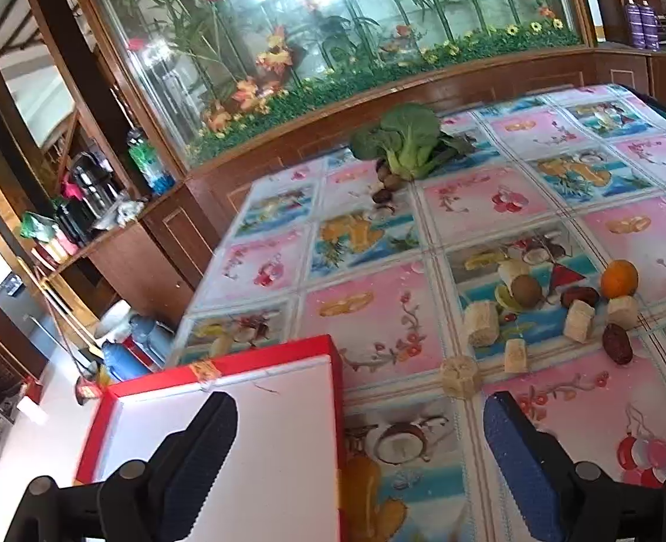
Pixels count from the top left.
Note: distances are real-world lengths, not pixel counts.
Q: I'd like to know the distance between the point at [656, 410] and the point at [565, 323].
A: About 85 mm.
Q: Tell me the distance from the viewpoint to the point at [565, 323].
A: I'd say 195 mm.
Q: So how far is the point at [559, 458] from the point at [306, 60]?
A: Roughly 1357 mm in a straight line.
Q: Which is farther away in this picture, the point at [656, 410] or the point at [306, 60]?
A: The point at [306, 60] sits farther back.
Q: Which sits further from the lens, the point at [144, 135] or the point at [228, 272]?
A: The point at [144, 135], by depth.
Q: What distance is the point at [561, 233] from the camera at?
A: Around 275 mm.
